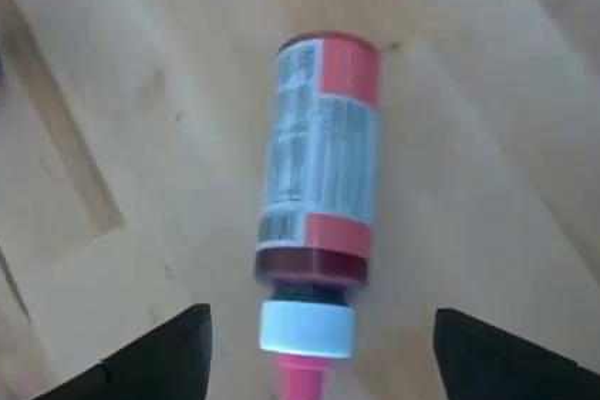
distance from camera to the red bottle @ 319,141: 13.1 cm
